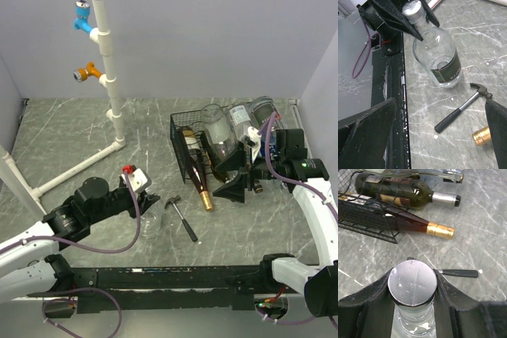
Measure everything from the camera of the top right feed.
- Tell me whether the jaws would still fall short of the small hammer seen at (462, 107) once pushed 0.05 m along their axis. Write 1 for yes and 0 for no.
- 1
- lateral delta fingertips to the small hammer seen at (462, 107)
Tell me briefly.
- 0.049 m right, more or less.
